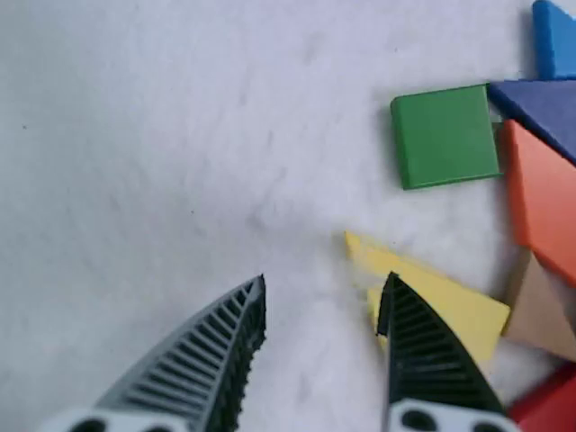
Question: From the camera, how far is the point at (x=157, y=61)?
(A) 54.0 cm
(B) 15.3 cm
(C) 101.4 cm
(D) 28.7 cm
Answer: B

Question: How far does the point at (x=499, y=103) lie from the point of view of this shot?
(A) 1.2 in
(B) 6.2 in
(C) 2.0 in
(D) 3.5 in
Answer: B

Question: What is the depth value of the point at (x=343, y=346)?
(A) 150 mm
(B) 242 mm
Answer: A

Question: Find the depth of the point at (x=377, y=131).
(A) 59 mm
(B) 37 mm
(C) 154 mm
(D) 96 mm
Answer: C

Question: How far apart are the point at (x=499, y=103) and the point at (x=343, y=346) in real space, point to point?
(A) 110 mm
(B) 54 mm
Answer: A

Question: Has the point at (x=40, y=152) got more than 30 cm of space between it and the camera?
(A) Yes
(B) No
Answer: B

